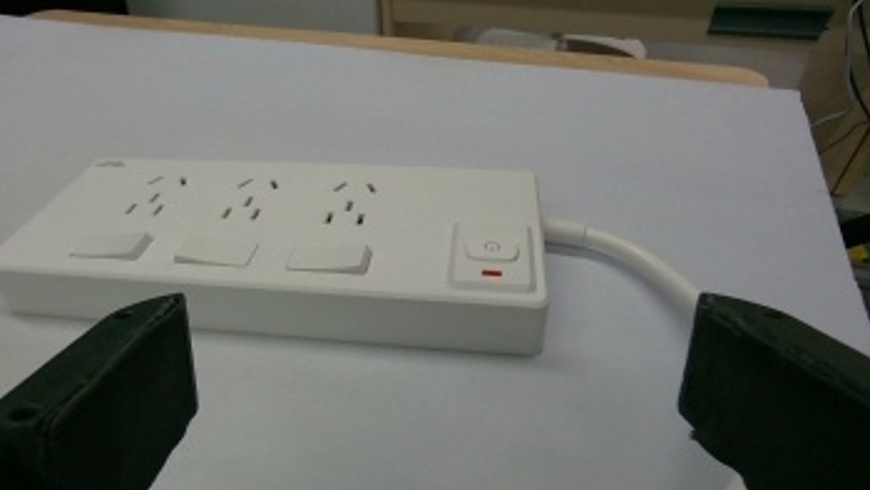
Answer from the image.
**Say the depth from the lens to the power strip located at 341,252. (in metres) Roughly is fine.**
0.20 metres

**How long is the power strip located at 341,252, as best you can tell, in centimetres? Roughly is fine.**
21 centimetres

